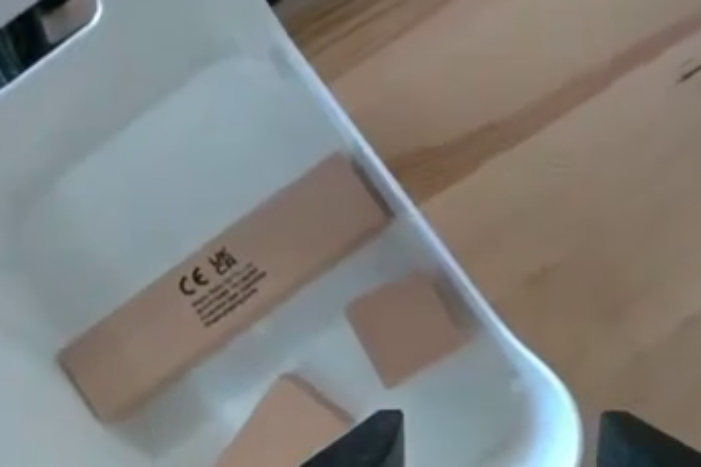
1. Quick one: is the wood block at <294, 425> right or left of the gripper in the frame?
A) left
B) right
A
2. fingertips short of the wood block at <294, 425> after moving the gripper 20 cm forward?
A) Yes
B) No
B
